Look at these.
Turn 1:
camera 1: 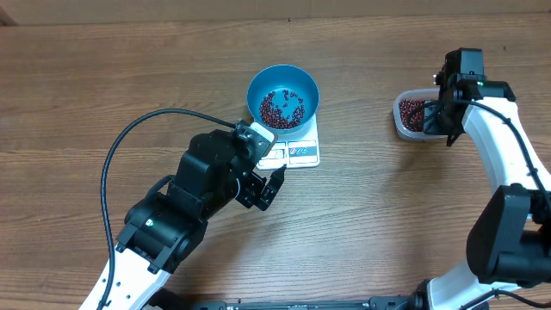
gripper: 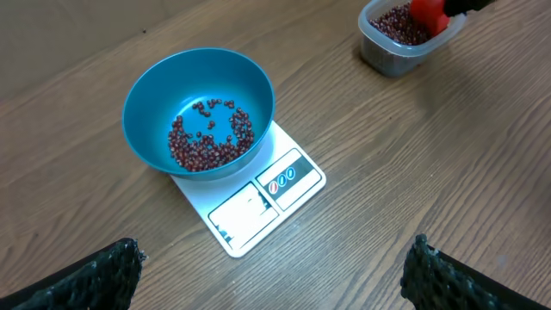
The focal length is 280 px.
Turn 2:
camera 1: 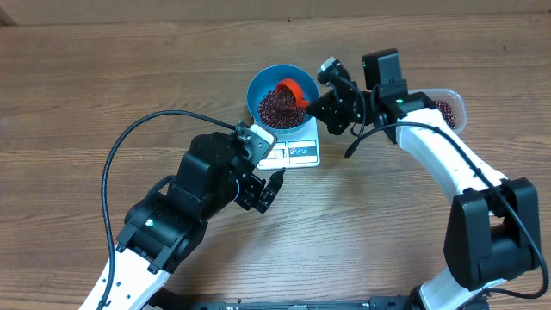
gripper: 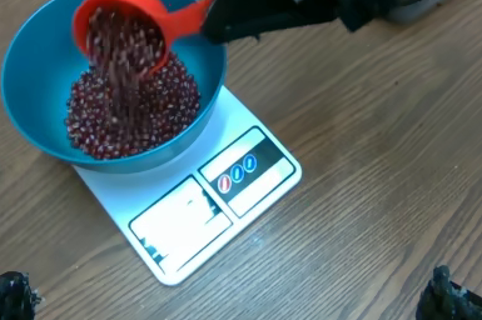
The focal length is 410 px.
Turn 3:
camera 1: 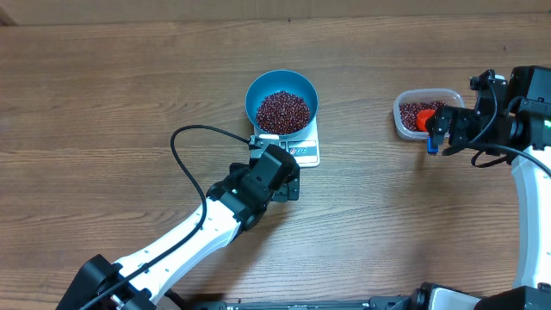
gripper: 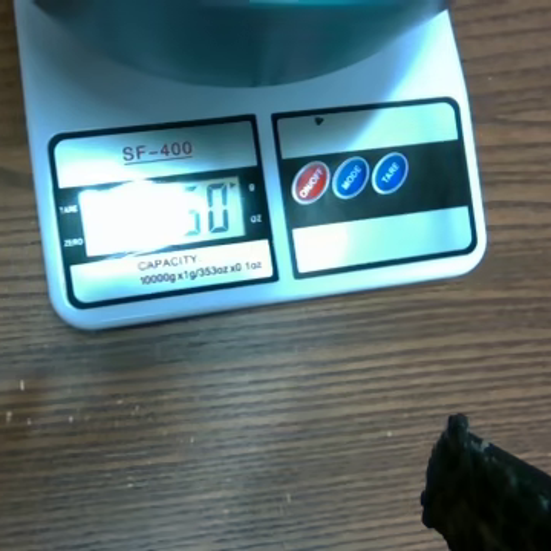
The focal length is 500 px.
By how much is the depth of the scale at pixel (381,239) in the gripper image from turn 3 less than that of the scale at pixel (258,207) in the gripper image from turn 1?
168 millimetres
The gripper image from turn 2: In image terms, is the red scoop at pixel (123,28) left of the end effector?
yes
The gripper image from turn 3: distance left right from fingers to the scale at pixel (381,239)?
62 millimetres to the right
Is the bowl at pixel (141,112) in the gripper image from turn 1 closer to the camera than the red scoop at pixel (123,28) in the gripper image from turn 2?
no
